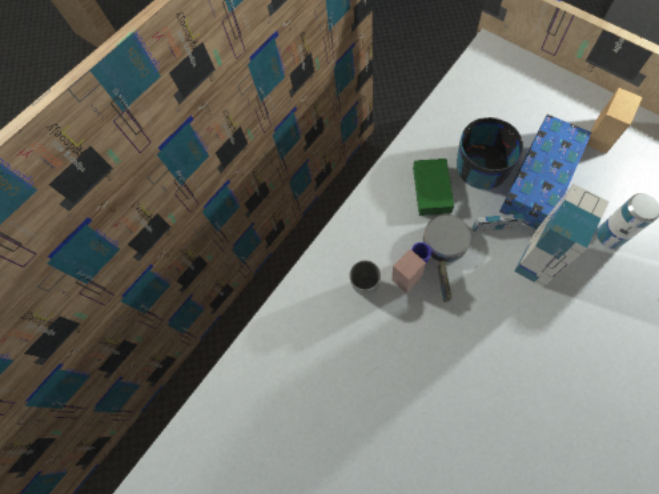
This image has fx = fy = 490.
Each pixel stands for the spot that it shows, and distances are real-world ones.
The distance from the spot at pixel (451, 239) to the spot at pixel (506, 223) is 11 centimetres.
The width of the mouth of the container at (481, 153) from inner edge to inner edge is 11 centimetres.
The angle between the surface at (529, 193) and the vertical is 90°.
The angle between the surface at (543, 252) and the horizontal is 90°.
